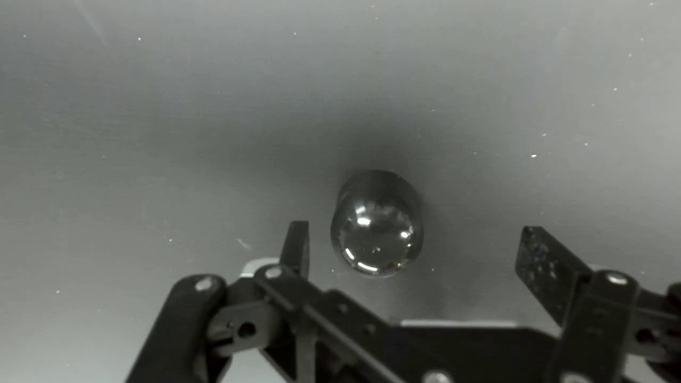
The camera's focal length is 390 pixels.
Tell me the distance from the viewpoint to the lid near (377, 229).
It's roughly 20.1 centimetres from the lens.
the depth at the spot at (573, 53)?
About 20.6 centimetres.
For this image, determine the depth of the spot at (109, 98).
I'd say 24.0 centimetres.
